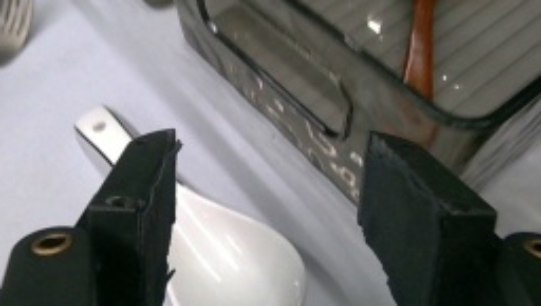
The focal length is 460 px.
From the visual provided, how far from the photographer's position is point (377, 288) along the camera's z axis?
0.536 feet

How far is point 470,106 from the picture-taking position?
20.1 centimetres

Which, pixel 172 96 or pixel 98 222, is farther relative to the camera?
pixel 172 96

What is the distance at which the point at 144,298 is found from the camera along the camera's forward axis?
0.07 meters

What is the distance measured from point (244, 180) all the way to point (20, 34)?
0.16 metres

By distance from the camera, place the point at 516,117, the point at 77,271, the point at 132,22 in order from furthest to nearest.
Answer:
the point at 132,22, the point at 516,117, the point at 77,271

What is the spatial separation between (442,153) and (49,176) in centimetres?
15.9

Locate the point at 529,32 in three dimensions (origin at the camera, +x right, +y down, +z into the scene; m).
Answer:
(0.118, -0.056, 0.221)

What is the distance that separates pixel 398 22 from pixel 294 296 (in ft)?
0.48

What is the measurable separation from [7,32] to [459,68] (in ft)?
0.77

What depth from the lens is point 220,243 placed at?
0.16 meters

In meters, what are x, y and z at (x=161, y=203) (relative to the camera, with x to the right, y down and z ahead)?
(-0.020, 0.009, 0.082)

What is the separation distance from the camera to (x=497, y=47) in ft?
0.71

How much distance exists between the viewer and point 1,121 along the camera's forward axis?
21.2 centimetres

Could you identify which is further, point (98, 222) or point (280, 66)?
point (280, 66)

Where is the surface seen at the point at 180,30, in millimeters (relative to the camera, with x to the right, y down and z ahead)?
(-48, -65, 237)

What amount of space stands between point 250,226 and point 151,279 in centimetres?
8.9

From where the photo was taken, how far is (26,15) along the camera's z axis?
249 mm

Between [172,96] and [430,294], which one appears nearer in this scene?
[430,294]

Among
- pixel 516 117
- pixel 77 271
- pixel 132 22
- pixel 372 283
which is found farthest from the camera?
pixel 132 22

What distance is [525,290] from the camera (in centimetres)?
6.1

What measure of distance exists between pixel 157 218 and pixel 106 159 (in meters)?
0.12

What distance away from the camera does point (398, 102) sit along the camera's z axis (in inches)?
4.61
